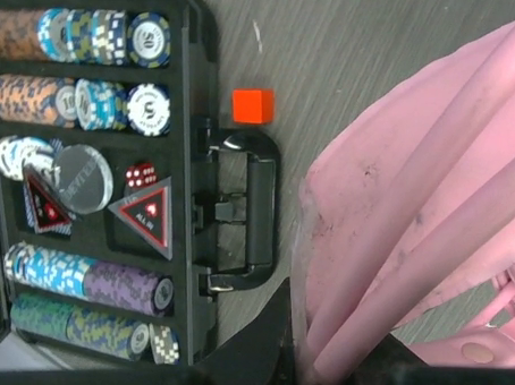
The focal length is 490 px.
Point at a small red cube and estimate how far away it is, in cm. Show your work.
Pixel: (252, 104)
Endpoints: (231, 107), (273, 107)
Span in pixels = 273 - 231 = 42 px
True span: about 3.3 cm
Distance = focal length * true span / span in pixels = 490 * 3.3 / 42 = 38.5 cm
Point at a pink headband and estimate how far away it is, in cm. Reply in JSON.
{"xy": [479, 145], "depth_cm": 9.0}
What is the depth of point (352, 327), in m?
0.089
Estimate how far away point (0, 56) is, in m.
0.405
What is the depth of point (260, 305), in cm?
45.5
